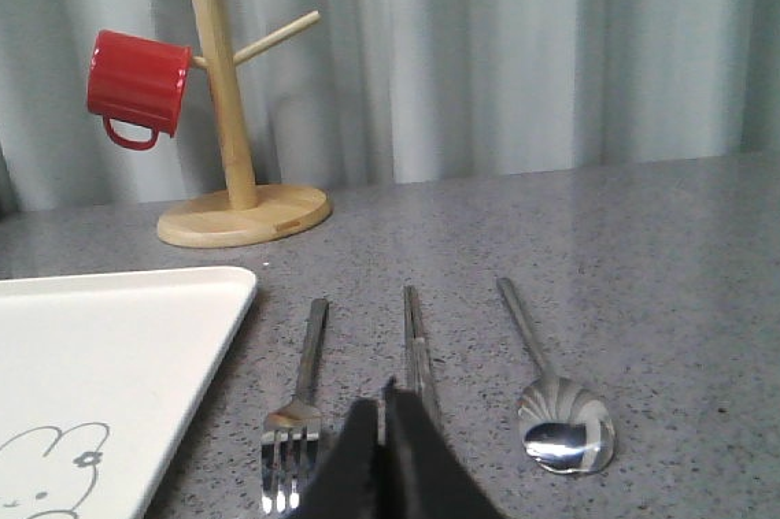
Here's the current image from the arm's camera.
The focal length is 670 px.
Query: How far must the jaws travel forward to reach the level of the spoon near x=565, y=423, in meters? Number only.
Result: 0.135
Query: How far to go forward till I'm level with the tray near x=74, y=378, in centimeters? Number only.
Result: 21.0
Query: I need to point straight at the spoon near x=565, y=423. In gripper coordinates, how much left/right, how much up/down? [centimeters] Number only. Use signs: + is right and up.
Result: 7.3, -8.6
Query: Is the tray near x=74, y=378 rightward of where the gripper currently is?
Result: Nope.
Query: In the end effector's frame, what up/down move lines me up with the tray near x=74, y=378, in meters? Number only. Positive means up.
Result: -0.110
